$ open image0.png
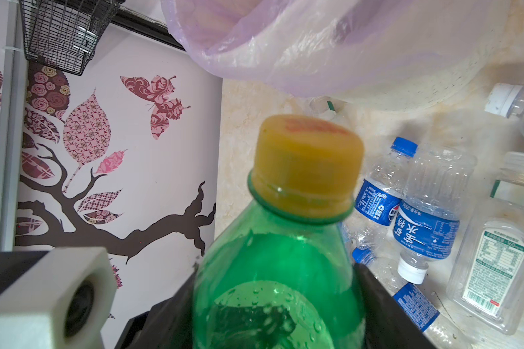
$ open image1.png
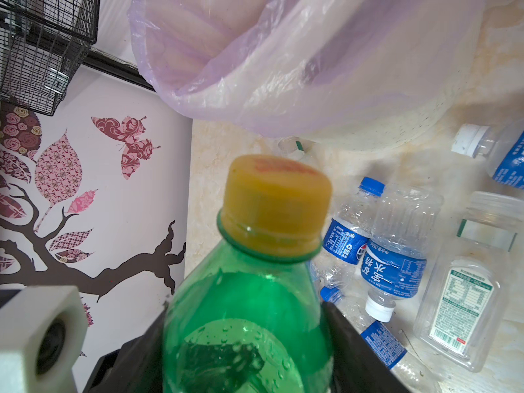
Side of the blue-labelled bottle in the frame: right.
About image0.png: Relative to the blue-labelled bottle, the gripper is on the left.
